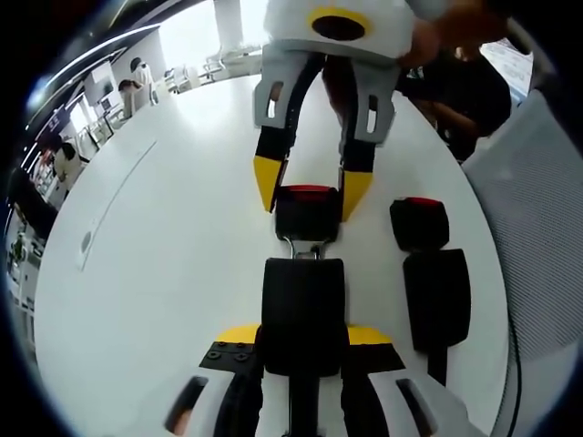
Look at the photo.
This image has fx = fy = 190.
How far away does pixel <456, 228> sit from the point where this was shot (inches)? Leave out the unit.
6.3
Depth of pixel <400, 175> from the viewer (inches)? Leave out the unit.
7.8
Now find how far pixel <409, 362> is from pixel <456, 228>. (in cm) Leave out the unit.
14.8
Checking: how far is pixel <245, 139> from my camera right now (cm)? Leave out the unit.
23.7
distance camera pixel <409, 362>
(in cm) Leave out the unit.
10.2
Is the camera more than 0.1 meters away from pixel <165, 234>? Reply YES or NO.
YES.
